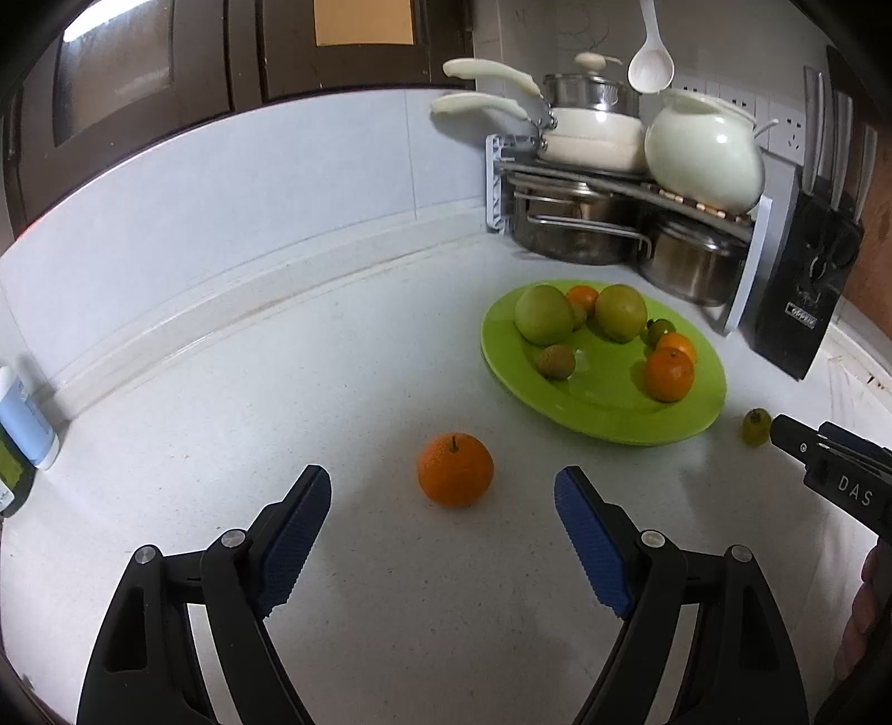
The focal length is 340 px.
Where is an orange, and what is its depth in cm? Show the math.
Position in the image: (456, 469)
Edge pixels: (417, 469), (493, 469)
Apparent span = 493 - 417 = 76 px
Physical span ≈ 4.0 cm
Distance = focal length · physical span / apparent span = 340 · 4.0 / 76 = 17.9 cm
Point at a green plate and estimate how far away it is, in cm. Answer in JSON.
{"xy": [602, 401], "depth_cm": 22.8}
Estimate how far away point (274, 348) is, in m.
0.313
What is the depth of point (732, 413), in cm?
21.0
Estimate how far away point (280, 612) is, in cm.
13.3
